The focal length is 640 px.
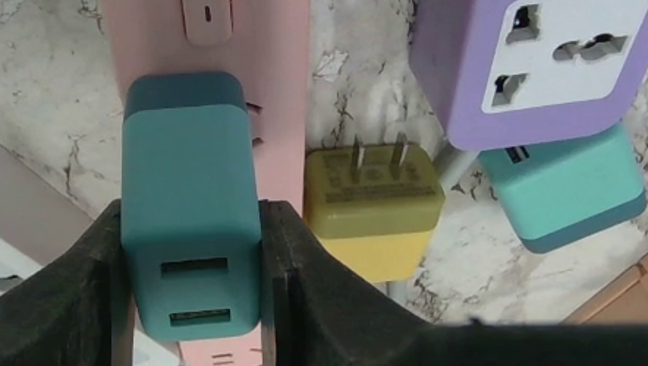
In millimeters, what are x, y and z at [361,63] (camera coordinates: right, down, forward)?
(10, -35, 185)

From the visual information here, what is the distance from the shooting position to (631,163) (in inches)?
8.01

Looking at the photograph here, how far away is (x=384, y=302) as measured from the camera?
88 mm

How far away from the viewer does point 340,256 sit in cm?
21.0

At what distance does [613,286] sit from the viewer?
315mm

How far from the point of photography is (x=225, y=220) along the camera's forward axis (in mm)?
114

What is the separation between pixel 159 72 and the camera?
132 millimetres

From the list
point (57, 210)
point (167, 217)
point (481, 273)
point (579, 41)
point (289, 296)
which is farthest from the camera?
point (481, 273)

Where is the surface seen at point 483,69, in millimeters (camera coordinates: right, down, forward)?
(37, -27, 155)

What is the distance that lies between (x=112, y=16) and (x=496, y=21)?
0.083m

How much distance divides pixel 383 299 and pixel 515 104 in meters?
0.092

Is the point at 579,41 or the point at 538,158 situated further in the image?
the point at 538,158

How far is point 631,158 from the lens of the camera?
0.664 feet

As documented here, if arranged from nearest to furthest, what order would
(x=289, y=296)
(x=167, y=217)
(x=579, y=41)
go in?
(x=289, y=296)
(x=167, y=217)
(x=579, y=41)

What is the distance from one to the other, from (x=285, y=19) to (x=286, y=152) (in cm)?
4.3

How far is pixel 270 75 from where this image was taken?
141 mm

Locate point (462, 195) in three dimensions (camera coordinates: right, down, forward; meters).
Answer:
(0.049, 0.004, 0.243)

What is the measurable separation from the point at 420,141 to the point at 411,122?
0.010m

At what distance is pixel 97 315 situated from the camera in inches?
3.07

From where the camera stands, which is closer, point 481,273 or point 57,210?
point 57,210

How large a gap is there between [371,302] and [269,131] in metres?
0.077

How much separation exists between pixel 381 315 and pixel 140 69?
7.9 centimetres
